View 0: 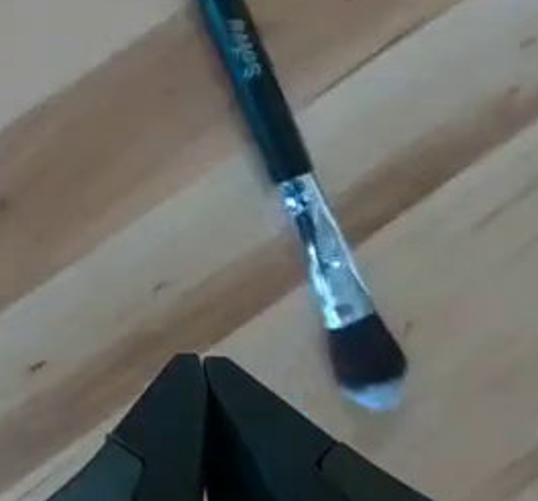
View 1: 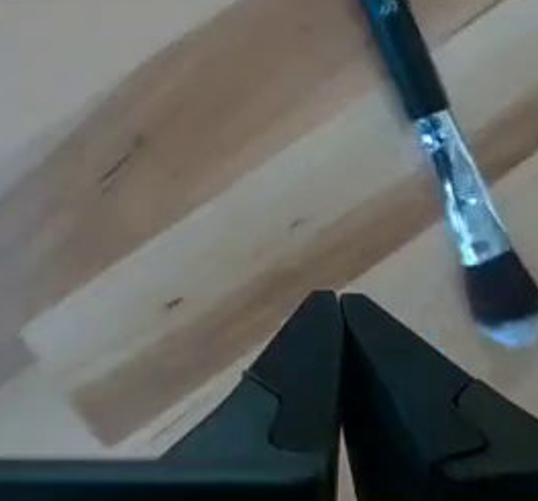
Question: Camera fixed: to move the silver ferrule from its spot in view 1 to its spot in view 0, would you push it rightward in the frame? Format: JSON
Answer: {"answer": "no"}

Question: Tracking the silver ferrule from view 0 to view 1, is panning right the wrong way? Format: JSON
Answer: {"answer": "no"}

